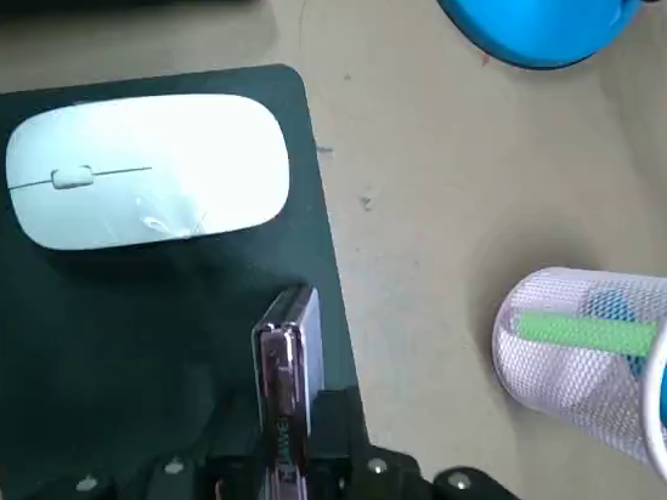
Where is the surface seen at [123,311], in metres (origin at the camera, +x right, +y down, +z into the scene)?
(-0.093, 0.027, 0.205)

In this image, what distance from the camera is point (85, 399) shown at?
7.90 inches

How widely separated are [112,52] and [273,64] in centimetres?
7.1

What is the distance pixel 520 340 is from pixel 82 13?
9.95 inches

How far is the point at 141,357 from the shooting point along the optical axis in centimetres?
20.7

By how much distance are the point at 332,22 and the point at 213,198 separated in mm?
108

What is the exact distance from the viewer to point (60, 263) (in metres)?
0.197

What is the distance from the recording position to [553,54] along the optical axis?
0.252 m

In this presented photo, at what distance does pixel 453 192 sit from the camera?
24.9 cm

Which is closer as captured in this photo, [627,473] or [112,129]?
[112,129]

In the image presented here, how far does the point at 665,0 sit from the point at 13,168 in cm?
35.3

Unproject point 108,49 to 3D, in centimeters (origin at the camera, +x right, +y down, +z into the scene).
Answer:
(-9.8, -8.7, 20.3)

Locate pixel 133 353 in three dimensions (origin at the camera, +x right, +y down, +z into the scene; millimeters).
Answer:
(-90, 47, 206)

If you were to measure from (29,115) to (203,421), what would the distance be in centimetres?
15.3

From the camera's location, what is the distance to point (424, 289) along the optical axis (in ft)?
0.804

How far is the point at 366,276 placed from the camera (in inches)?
9.30

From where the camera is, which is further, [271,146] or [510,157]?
[510,157]

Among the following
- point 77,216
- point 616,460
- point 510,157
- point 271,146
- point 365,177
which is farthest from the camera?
point 616,460

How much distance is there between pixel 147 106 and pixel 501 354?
0.682 feet

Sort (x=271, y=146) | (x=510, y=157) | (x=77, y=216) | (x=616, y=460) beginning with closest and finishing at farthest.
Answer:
(x=77, y=216), (x=271, y=146), (x=510, y=157), (x=616, y=460)

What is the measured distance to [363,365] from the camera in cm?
23.6

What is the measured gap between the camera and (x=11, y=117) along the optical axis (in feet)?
0.629

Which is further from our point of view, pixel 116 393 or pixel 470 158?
pixel 470 158
